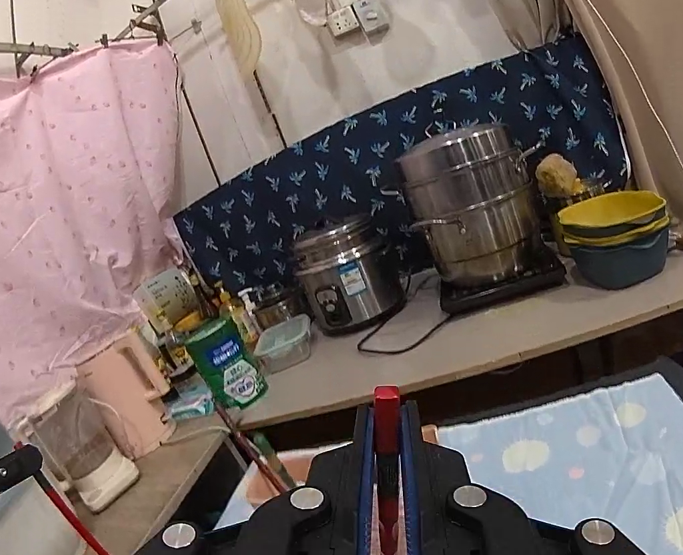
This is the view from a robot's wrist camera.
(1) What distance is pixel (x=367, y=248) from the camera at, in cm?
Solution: 101.0 centimeters
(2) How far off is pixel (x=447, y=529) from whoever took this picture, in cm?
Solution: 6.5 centimeters
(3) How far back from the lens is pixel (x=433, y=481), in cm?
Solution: 7.9 centimeters
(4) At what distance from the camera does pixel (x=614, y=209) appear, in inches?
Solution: 29.9 inches
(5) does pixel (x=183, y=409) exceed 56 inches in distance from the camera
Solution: no
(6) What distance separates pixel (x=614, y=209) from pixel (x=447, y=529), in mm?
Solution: 925 millimeters
